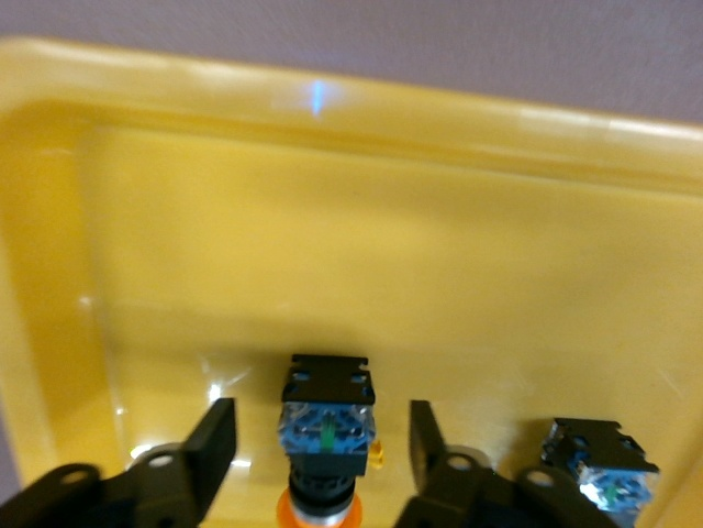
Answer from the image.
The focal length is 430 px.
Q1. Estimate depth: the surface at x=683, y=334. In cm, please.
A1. Estimated at 18.5 cm.

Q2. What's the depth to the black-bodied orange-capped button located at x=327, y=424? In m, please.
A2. About 0.158 m from the camera.

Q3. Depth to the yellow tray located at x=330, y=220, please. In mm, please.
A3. Approximately 157 mm.

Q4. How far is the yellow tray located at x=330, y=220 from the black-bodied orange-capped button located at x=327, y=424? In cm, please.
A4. They're about 7.6 cm apart.

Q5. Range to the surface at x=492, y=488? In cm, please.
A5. The camera is 10.8 cm from the surface at x=492, y=488.

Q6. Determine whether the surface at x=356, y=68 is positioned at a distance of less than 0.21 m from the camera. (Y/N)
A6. Y.

